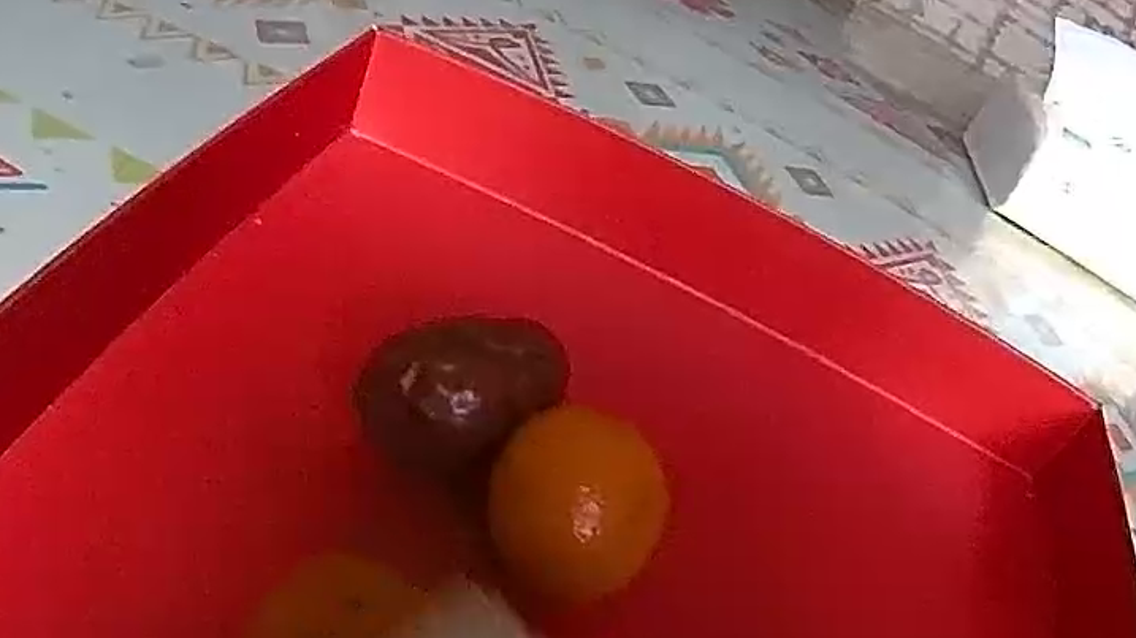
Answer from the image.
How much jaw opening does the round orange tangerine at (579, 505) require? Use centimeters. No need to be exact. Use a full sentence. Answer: The span of the round orange tangerine at (579, 505) from edge to edge is 3 cm.
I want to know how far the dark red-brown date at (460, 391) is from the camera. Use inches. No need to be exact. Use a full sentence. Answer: The z-distance from the camera to the dark red-brown date at (460, 391) is 7 in.
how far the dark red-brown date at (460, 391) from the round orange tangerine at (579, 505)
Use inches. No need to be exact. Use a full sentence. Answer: The straight-line distance between the dark red-brown date at (460, 391) and the round orange tangerine at (579, 505) is 1 in.
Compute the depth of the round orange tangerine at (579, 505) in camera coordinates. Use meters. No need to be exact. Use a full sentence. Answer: From where the picture was taken, the round orange tangerine at (579, 505) is about 0.16 m away.
